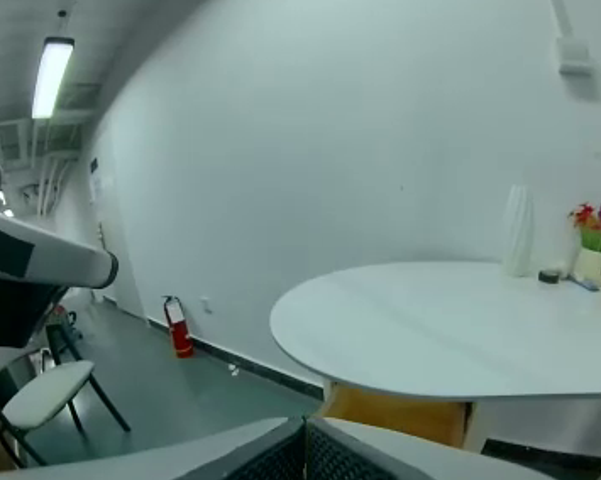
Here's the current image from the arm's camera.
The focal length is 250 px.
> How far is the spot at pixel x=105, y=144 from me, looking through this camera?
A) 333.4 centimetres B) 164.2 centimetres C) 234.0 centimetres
C
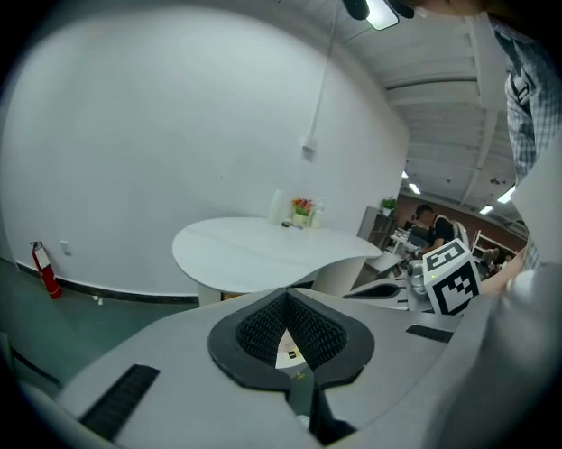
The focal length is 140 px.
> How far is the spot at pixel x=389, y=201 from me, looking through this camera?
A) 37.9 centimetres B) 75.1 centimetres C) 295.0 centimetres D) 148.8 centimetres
D
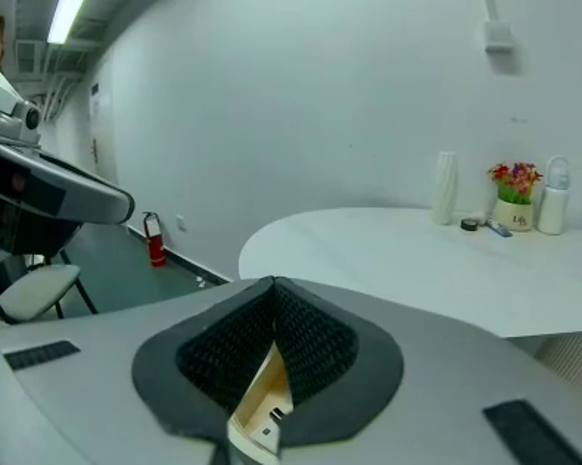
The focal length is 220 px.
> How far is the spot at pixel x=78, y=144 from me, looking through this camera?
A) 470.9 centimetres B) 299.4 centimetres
B
